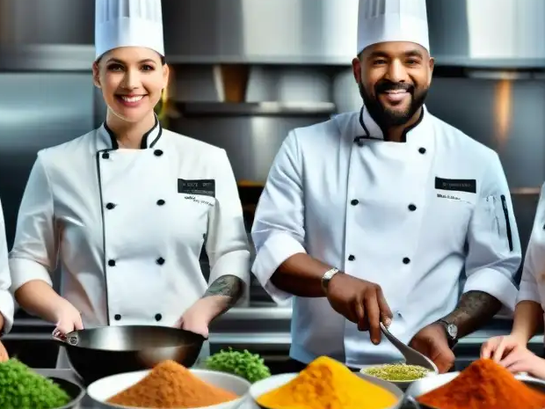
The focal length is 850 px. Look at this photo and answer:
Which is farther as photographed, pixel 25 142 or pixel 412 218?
pixel 25 142

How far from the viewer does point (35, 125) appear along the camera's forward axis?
4115 mm

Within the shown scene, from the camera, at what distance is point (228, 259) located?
2.35m

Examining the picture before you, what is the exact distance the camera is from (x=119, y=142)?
97.9 inches

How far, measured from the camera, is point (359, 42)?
239 cm

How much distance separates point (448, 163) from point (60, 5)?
7.97ft

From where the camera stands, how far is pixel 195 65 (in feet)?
13.6

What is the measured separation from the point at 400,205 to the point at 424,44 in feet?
1.50

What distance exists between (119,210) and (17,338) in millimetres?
1335

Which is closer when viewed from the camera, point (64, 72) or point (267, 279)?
point (267, 279)

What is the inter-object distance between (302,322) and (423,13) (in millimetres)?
954

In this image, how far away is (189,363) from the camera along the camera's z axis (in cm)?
167

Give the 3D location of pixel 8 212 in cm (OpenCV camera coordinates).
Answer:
(-131, 4, 419)

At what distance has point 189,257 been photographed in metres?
2.46

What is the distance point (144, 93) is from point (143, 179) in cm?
26

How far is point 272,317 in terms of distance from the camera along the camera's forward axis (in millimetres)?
3569

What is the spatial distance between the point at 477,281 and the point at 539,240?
0.21 meters

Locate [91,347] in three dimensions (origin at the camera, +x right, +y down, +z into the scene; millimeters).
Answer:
(-356, 283, 1673)

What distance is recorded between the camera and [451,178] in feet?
8.01

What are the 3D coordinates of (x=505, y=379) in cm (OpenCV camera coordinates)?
(40, 30, 146)

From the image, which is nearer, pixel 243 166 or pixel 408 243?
pixel 408 243
